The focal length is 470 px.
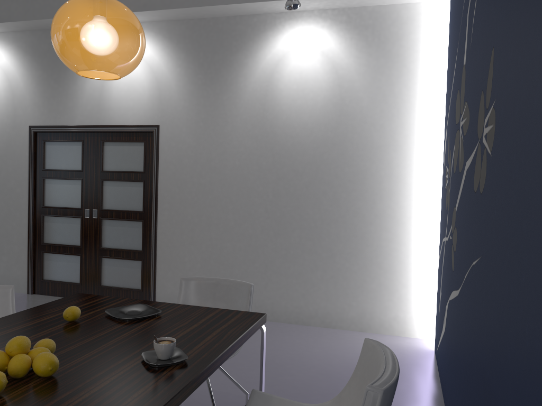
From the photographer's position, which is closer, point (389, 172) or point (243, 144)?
point (389, 172)

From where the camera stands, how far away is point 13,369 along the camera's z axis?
1.49 m

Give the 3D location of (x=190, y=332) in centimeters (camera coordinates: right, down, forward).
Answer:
(-35, 56, 204)

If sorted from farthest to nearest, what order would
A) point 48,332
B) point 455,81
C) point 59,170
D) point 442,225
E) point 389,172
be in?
point 59,170 → point 389,172 → point 442,225 → point 455,81 → point 48,332

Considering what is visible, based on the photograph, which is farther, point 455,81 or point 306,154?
point 306,154

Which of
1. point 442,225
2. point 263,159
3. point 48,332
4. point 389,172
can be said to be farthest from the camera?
point 263,159

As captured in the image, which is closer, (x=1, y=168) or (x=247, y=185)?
(x=247, y=185)

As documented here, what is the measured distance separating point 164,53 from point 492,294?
4.47 metres

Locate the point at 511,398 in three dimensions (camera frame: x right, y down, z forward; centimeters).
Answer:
(68, 56, 133)

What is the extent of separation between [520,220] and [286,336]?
341cm

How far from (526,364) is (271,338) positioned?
337 cm

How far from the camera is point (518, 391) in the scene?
1.25 metres

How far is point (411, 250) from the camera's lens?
4.51 metres

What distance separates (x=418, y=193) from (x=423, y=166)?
0.85ft

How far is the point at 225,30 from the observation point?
4966 mm

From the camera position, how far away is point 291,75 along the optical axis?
15.7ft

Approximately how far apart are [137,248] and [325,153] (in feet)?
7.89

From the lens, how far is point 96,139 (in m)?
5.46

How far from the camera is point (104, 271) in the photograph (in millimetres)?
5505

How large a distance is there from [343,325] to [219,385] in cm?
177

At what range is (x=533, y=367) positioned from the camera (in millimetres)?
1125

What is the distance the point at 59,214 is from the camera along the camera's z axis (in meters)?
5.63

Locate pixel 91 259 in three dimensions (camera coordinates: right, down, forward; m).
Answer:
(-2.12, 0.67, 5.53)
